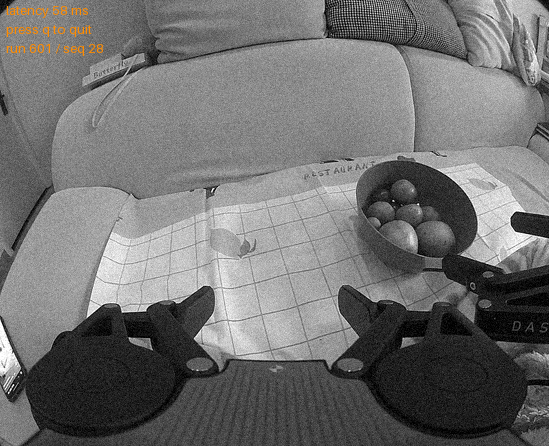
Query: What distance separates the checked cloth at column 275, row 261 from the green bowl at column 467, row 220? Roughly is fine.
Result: Straight-line distance, the checked cloth at column 275, row 261 to the green bowl at column 467, row 220: 308 millimetres.
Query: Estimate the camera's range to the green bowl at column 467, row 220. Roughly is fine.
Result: The camera sees the green bowl at column 467, row 220 at a depth of 314 millimetres.
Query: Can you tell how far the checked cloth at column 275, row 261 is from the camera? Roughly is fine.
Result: The distance between the lens and the checked cloth at column 275, row 261 is 379 millimetres.
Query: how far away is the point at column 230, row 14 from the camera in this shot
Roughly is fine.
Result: From where the picture was taken, the point at column 230, row 14 is about 415 millimetres away.
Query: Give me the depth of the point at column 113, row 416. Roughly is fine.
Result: From the viewpoint of this photo, the point at column 113, row 416 is 34 millimetres away.
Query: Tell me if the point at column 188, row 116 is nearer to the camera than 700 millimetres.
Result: Yes.
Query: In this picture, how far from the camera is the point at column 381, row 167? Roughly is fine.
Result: In this image, the depth of the point at column 381, row 167 is roughly 386 millimetres.
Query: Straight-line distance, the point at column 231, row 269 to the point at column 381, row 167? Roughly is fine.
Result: The point at column 381, row 167 lies at a distance from the point at column 231, row 269 of about 287 millimetres.
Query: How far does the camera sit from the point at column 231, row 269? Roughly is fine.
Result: Looking through the camera, the point at column 231, row 269 is about 376 millimetres away.
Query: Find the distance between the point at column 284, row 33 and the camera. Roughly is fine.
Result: The point at column 284, row 33 lies at roughly 476 millimetres from the camera.
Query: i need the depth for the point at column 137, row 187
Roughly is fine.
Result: The point at column 137, row 187 sits 544 millimetres from the camera.
